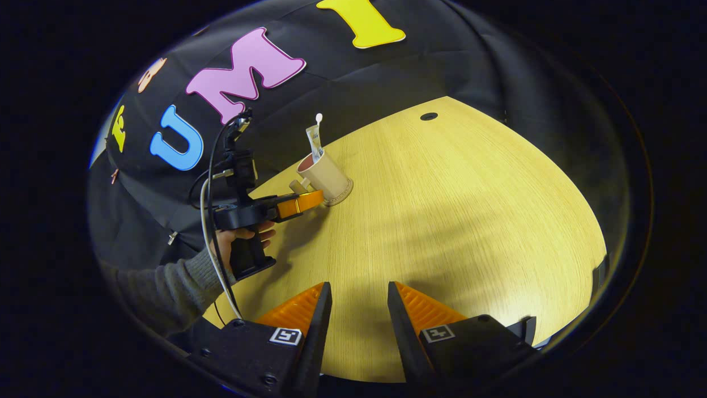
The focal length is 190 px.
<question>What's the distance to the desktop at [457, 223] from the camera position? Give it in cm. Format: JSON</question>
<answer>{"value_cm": 22.1}</answer>
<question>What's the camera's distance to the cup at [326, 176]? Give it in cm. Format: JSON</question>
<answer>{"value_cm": 37.1}</answer>
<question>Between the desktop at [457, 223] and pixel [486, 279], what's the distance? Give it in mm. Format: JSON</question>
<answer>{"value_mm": 98}</answer>
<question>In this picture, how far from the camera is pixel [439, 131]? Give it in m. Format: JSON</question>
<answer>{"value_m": 0.381}</answer>
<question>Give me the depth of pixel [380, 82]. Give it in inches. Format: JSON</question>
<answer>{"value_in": 18.0}</answer>
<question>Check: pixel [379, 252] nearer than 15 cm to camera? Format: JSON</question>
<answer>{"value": false}</answer>
